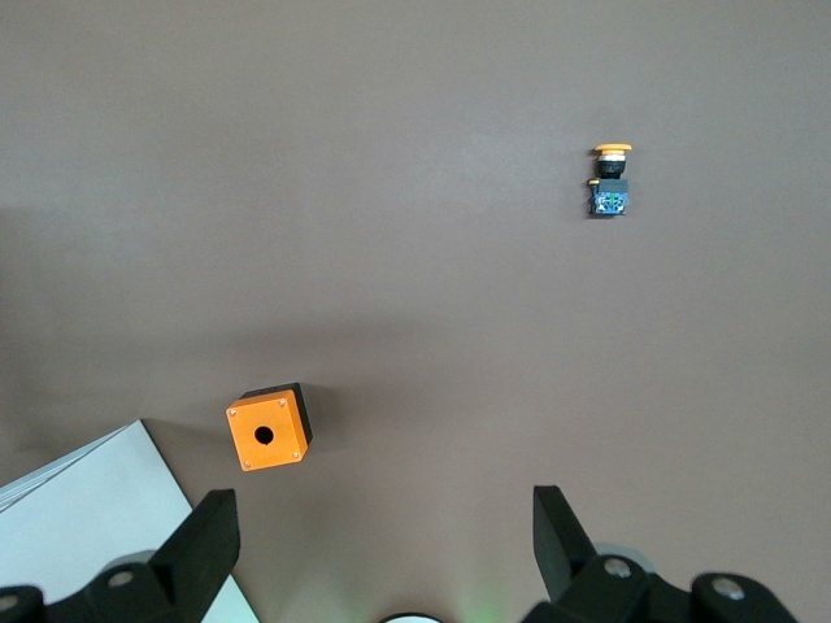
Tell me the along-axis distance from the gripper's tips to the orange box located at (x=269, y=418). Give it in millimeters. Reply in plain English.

Around 398 mm forward.

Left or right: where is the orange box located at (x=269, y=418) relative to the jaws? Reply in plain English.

I'm going with left.

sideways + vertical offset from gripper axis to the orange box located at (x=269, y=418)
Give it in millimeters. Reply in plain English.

Shift 155 mm left and 106 mm down.

